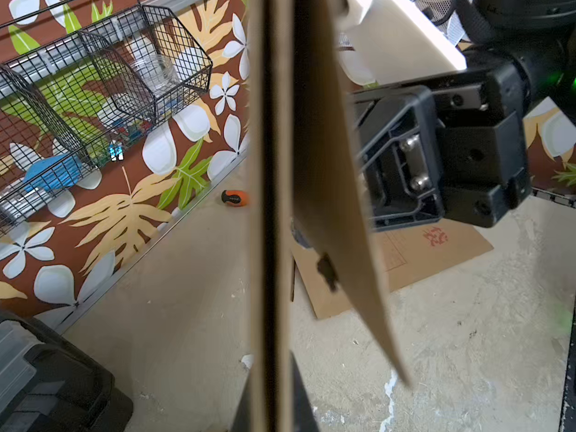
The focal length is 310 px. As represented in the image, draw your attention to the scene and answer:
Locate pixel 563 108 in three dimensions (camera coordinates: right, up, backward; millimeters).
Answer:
(176, 65, -202)

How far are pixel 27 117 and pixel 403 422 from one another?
671 millimetres

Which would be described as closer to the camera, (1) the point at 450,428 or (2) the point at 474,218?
(2) the point at 474,218

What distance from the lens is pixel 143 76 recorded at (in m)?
0.541

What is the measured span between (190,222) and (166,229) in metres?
0.066

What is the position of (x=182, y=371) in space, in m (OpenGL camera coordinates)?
(-0.171, -0.231, -0.512)

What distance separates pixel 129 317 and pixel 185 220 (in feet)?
0.724

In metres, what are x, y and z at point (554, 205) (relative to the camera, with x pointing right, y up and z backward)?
(0.510, 0.021, -0.617)

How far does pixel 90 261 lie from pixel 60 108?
0.952 feet

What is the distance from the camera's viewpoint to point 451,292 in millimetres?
538

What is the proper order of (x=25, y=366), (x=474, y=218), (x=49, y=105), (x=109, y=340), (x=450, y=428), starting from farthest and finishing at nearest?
(x=109, y=340)
(x=49, y=105)
(x=450, y=428)
(x=25, y=366)
(x=474, y=218)

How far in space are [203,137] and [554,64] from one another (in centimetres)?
68.2

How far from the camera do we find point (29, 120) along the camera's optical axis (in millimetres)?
449

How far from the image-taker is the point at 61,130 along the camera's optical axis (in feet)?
1.597

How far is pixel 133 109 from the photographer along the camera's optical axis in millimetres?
525

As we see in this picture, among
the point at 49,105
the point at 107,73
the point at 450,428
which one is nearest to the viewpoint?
the point at 450,428

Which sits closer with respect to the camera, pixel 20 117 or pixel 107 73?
pixel 20 117

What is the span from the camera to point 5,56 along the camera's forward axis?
39.8cm

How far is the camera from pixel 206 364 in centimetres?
51.2

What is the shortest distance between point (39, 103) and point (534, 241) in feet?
2.790

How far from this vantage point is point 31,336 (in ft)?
1.271

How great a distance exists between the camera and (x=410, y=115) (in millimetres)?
147

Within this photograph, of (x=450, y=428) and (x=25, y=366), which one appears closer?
(x=25, y=366)
